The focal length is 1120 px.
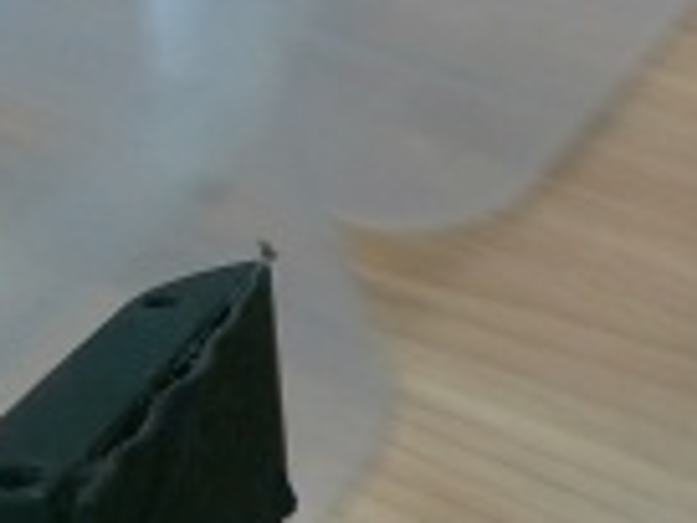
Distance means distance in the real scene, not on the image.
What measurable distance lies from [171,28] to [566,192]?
0.406 feet

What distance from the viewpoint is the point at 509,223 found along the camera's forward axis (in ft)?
0.83

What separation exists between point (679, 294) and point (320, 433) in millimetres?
79

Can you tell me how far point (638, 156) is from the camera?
257 millimetres

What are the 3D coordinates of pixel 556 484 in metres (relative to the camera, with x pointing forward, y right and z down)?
(0.208, 0.039, 0.042)

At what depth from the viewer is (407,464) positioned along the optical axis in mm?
221

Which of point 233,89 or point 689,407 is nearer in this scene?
point 233,89

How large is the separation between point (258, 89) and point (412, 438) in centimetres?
9.1

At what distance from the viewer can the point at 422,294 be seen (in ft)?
0.81

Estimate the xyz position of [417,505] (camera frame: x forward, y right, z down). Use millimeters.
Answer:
(214, 14, 46)

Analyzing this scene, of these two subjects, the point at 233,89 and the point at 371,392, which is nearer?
the point at 233,89

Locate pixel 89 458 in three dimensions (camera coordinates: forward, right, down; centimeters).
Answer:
(7.3, -1.5, 1.2)

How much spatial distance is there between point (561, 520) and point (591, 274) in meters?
0.06

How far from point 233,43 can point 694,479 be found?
0.374ft

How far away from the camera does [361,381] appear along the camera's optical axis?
0.22m

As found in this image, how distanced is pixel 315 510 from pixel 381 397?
0.03 meters

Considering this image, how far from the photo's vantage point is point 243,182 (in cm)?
17.9

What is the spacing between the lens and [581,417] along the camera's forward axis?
0.22 meters

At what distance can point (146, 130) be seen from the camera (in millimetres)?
157

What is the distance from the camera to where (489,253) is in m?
0.25
